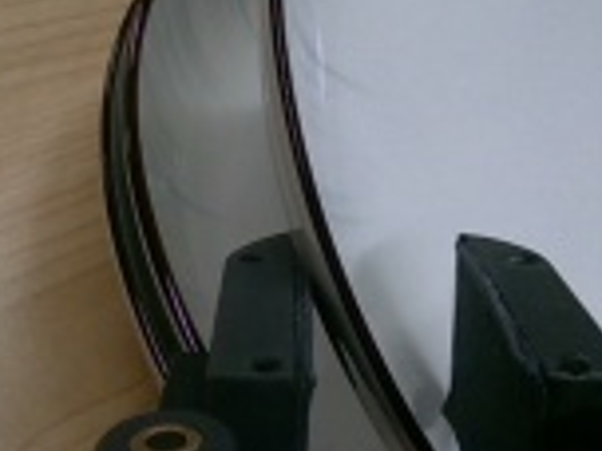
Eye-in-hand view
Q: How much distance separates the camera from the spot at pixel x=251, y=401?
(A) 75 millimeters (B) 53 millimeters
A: A
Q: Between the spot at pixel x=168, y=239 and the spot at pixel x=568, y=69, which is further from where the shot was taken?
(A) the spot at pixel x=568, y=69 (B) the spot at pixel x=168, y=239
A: A
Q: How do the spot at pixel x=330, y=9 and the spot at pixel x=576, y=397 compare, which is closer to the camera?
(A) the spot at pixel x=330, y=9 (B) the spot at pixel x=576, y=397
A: B
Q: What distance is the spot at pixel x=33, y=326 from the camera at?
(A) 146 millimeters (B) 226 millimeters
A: A
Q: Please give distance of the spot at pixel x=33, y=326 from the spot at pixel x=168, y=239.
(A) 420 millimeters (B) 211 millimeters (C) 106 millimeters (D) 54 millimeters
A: D
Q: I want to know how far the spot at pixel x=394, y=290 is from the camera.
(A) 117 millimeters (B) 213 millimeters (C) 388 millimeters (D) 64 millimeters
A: A
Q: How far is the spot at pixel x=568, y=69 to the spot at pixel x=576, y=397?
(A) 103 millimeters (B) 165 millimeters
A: A
